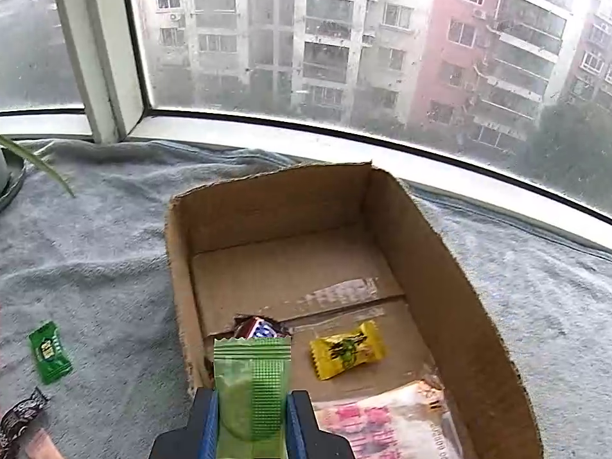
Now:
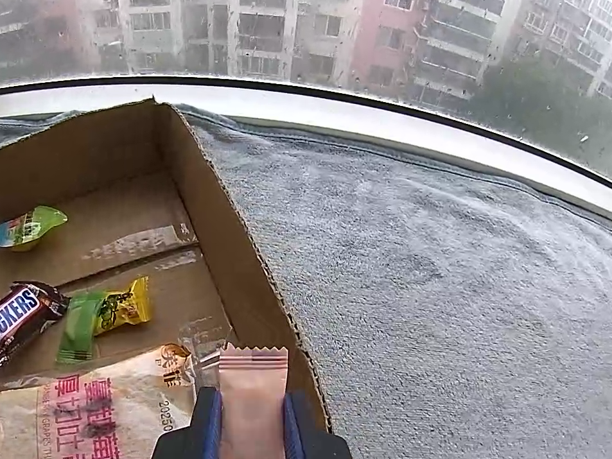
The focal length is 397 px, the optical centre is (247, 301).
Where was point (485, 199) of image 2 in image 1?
[589, 270]
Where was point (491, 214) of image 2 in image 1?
[595, 283]
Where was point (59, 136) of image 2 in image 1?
[282, 182]
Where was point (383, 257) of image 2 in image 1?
[528, 316]
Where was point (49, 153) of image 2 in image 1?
[272, 195]
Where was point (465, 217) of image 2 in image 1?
[578, 286]
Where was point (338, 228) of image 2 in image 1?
[497, 291]
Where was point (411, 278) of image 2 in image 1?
[546, 334]
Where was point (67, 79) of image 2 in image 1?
[242, 116]
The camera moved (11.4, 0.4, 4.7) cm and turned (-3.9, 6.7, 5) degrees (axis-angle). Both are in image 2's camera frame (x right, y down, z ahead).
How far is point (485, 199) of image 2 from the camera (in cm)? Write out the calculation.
In image 1: (589, 270)
Lens distortion: too large to triangulate
Estimated depth ~ 28.8 cm
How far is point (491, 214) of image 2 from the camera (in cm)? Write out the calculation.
In image 1: (595, 283)
Lens distortion: too large to triangulate
Estimated depth ~ 27.7 cm
